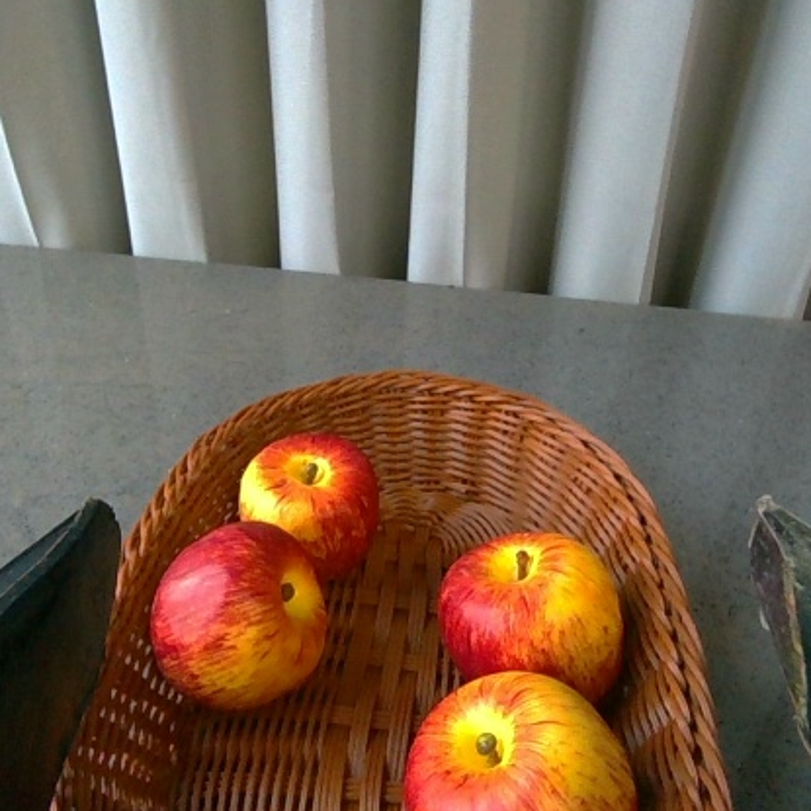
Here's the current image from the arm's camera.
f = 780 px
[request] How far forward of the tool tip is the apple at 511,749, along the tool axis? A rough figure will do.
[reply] ~0.07 meters
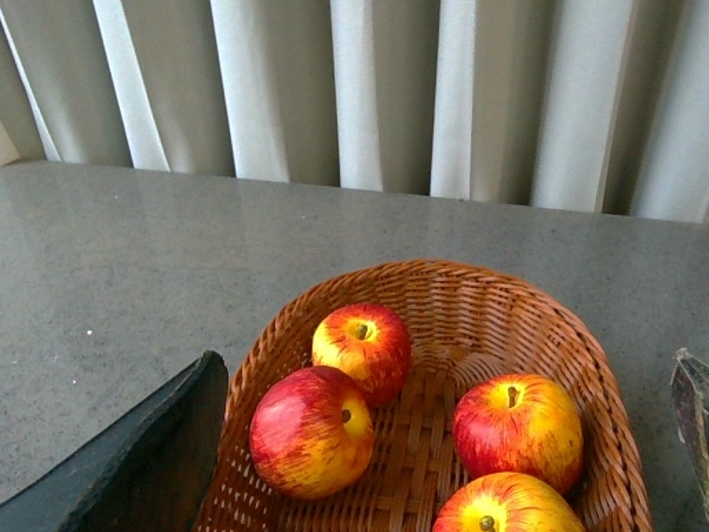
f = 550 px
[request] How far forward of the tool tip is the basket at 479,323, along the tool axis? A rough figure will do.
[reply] ~0.28 meters
